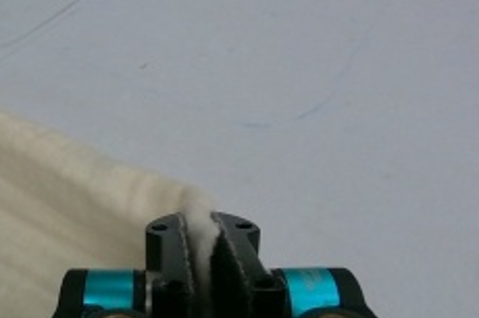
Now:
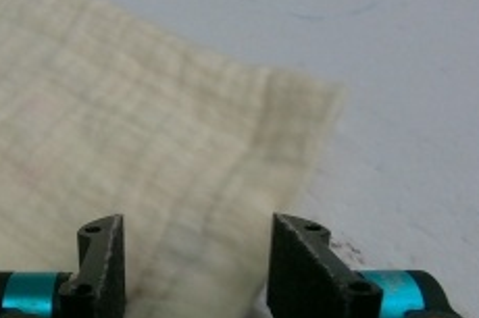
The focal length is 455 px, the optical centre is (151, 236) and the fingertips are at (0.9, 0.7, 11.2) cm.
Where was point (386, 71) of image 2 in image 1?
[331, 181]
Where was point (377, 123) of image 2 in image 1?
[322, 242]
